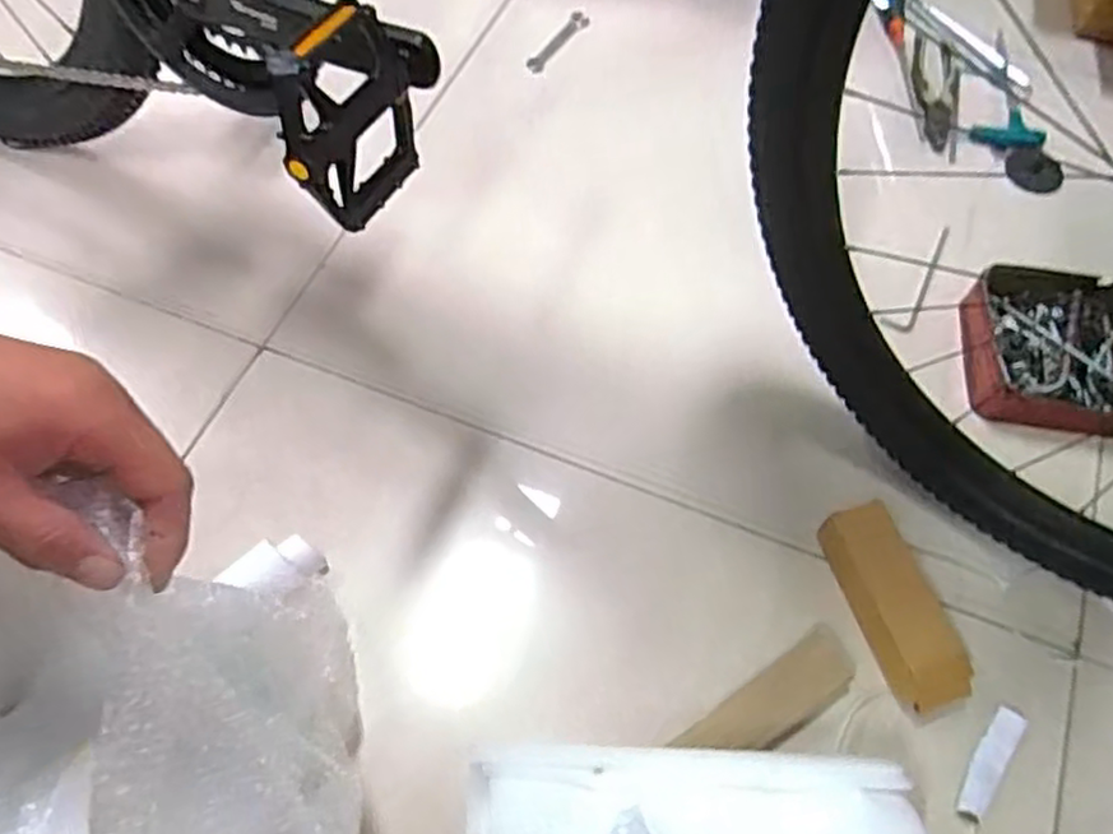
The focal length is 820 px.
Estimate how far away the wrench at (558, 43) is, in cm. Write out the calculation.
Edges: (585, 13), (528, 71)
Real size across the line of sight ≈ 9.8 cm
Size in pixels = √((585 - 528)² + (71 - 13)²) = 81 px
Distance = focal length × real size / size in pixels = 820 × 9.8 / 81 = 99.2 cm
